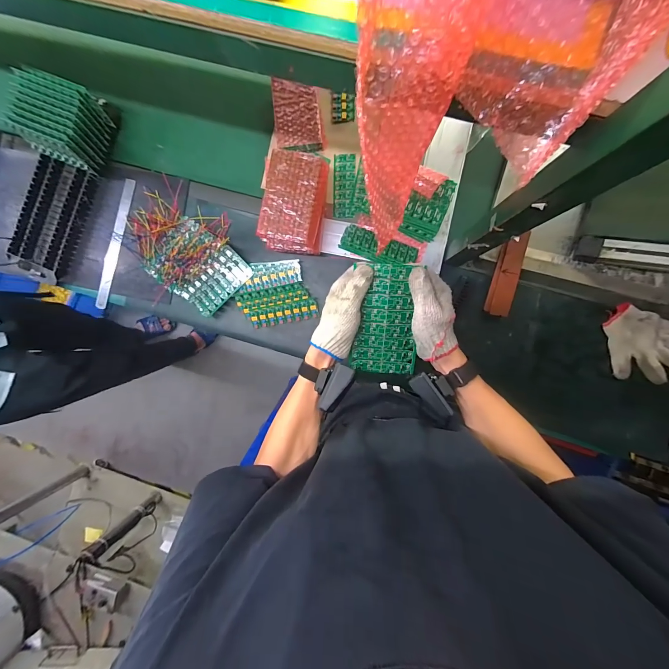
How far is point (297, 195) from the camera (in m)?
0.598
